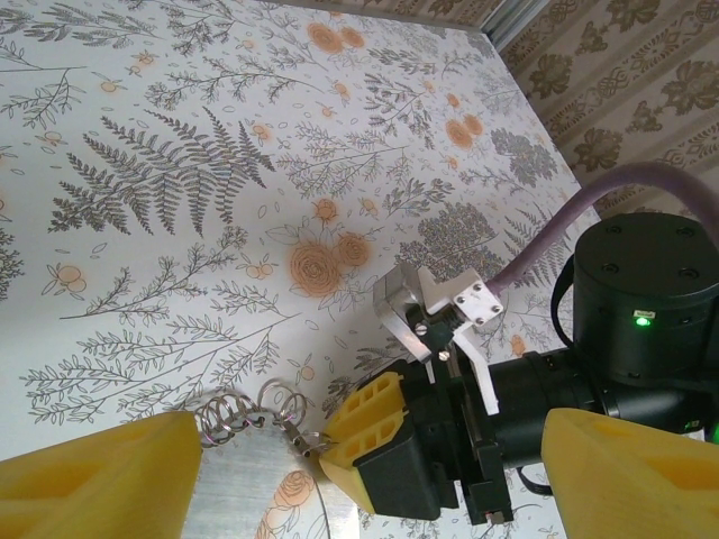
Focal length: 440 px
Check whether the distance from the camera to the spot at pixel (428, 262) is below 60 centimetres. Yes.
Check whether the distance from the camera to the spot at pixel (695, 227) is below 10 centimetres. No.
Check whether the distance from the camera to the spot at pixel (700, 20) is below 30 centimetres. No.
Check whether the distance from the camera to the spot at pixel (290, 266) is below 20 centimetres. No.
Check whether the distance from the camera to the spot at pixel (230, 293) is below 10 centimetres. No.
